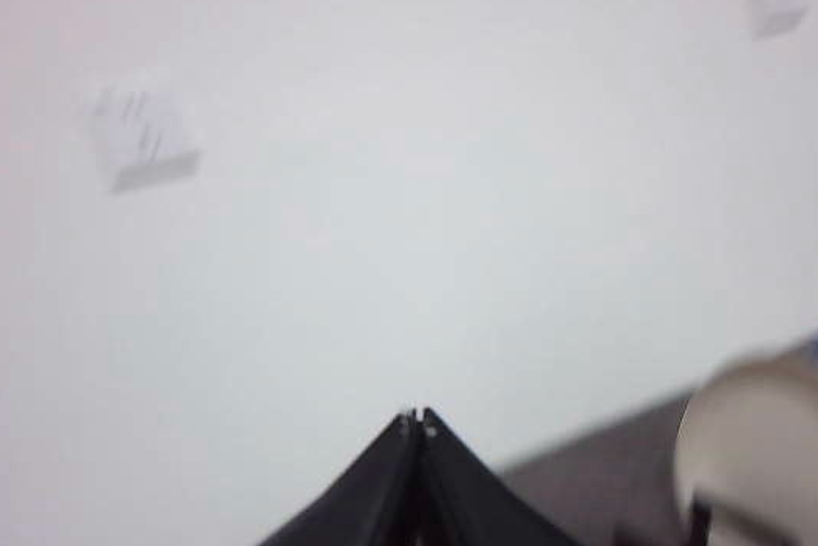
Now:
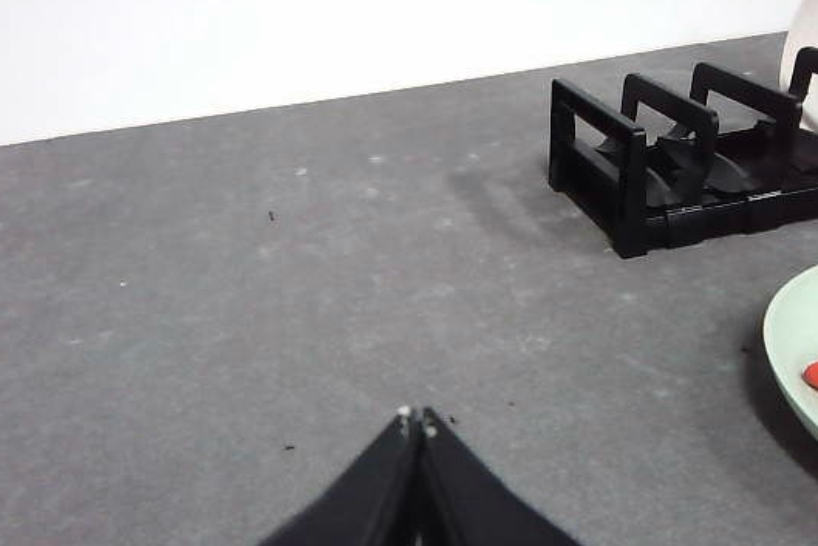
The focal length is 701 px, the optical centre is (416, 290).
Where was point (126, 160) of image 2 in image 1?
out of view
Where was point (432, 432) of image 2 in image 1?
on the gripper
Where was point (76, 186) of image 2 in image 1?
out of view
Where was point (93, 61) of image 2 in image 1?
out of view
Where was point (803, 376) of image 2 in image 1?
out of view
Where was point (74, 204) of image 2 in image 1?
out of view
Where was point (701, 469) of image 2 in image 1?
out of view
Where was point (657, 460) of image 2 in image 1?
out of view
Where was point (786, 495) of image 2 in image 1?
out of view
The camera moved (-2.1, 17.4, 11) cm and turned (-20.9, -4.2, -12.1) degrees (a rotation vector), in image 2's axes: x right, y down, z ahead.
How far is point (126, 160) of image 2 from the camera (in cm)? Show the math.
Same point in image 1: out of view, so can't triangulate
Estimated depth ≈ 63.3 cm
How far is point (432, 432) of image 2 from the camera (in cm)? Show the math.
Same point in image 1: it moves with the camera, so can't triangulate
Estimated depth ≈ 11.9 cm
